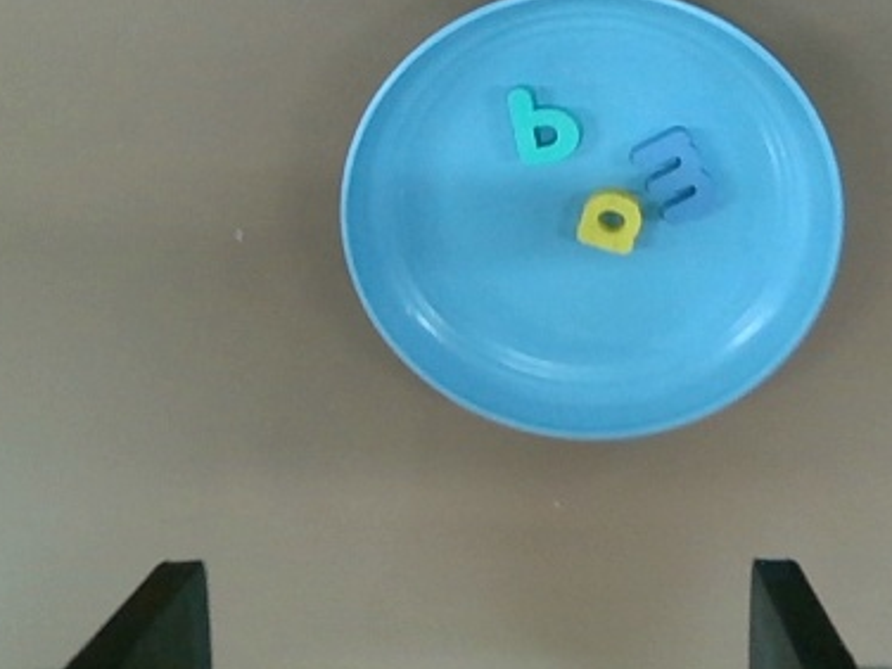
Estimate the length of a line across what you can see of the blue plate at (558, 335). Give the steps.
True span ≈ 19.6 cm
Edges: (342, 212), (843, 212)
Span in the image = 843 - 342 = 501 px
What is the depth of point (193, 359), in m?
0.430
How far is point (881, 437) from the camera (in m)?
0.431
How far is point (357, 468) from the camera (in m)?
0.455
